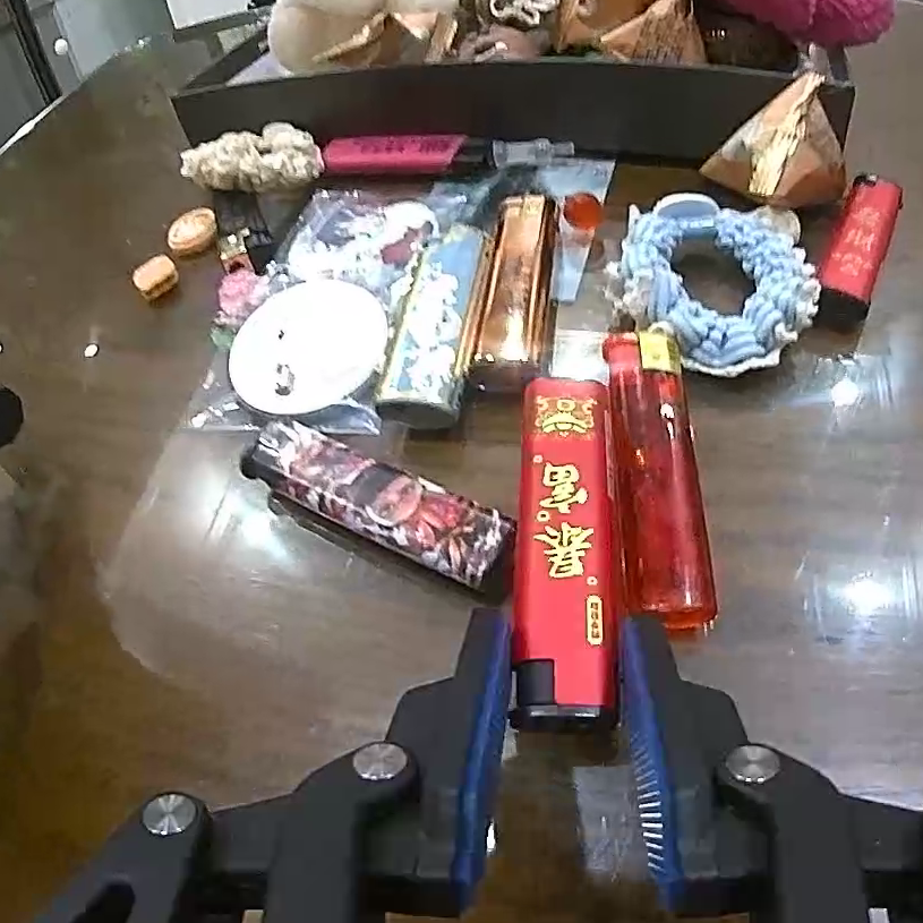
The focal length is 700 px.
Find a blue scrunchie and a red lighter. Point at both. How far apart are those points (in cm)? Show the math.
Blue scrunchie: pixel (717, 343), depth ≈ 18.7 cm
Red lighter: pixel (565, 681), depth ≈ 11.6 cm
Difference across the image ≈ 8.0 cm
Depth difference = 18.7 − 11.6 = 7.1 cm
Total distance = √(difference across the image² + depth difference²) = √(8.0² + 7.1²) = 10.7 cm
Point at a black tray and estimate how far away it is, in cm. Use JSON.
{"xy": [616, 108], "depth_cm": 24.7}
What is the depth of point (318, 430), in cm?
18.8
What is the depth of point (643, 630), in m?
0.114
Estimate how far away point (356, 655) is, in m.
0.152
